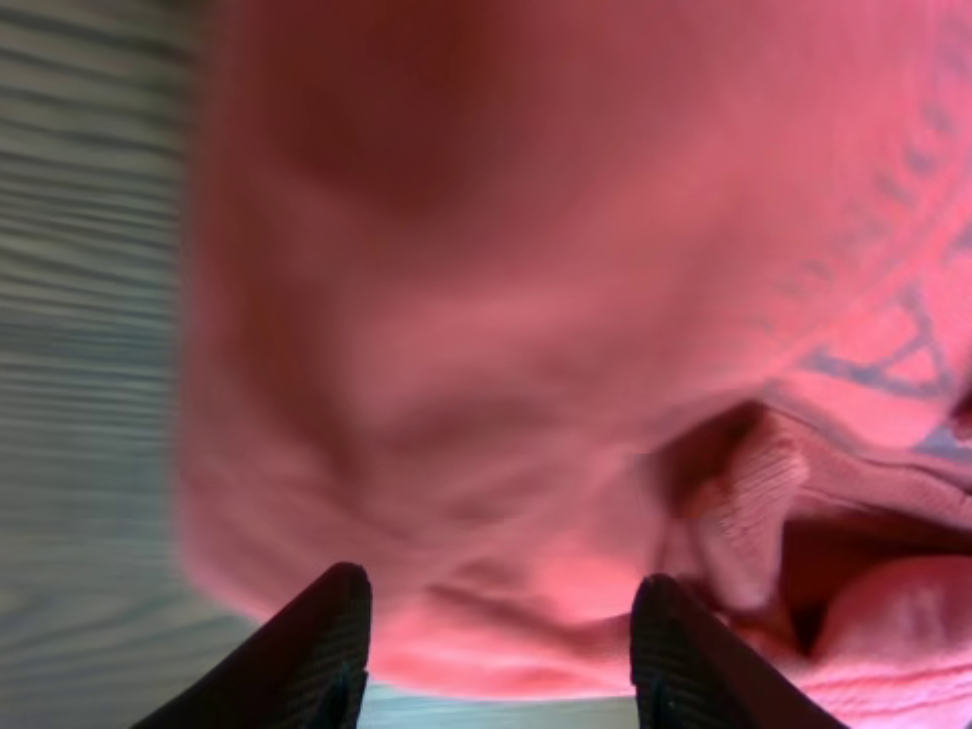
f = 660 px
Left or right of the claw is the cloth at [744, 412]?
right

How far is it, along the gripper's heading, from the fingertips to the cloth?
71 mm

